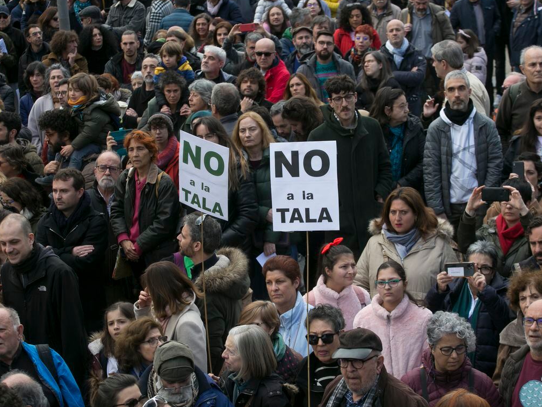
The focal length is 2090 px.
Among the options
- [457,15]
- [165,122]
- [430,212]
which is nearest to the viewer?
[430,212]

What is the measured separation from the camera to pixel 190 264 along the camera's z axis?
54.9 ft

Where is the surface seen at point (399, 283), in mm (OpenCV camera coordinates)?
(898, 556, 14606)

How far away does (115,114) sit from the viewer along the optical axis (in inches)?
881

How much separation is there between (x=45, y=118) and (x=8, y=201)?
2605mm

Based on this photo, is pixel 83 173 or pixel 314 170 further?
pixel 83 173

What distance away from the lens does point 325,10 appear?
1244 inches

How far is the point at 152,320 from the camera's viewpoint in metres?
14.2

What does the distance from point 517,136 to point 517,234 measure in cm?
365

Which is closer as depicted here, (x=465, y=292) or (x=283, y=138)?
(x=465, y=292)

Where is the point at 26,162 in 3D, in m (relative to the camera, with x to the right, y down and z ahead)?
(-2.48, -0.41, 21.18)

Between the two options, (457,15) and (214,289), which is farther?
(457,15)

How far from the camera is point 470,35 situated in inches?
1058

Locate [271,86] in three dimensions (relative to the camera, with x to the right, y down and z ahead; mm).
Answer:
(6, -1344, 24081)

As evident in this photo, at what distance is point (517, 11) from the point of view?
30434 mm

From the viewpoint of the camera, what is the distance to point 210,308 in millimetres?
15656

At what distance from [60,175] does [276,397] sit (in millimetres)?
5472

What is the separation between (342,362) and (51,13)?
2084 centimetres

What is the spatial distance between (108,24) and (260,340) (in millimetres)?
20910

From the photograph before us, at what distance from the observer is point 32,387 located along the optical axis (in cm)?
1251

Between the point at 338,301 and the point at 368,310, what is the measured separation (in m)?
0.77

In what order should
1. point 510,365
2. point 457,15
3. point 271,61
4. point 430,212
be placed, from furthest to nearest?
point 457,15 > point 271,61 > point 430,212 > point 510,365

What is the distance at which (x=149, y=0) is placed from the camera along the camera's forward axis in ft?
115
